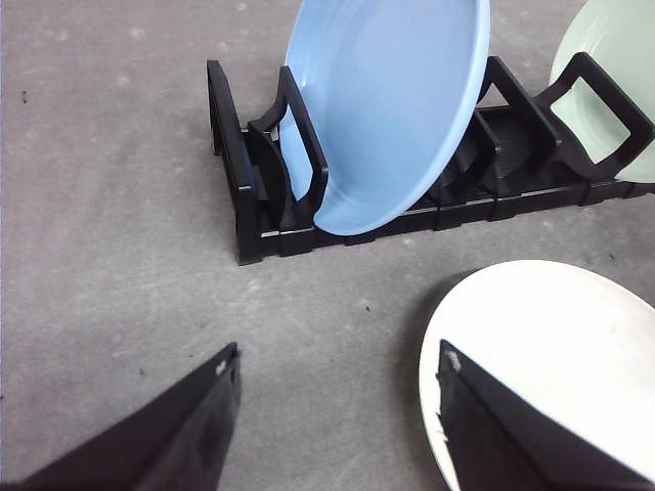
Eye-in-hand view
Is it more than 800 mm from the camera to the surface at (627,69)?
No.

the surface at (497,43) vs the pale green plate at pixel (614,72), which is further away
The surface at (497,43).

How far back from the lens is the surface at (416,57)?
Roughly 286 mm.

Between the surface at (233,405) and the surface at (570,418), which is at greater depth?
The surface at (570,418).

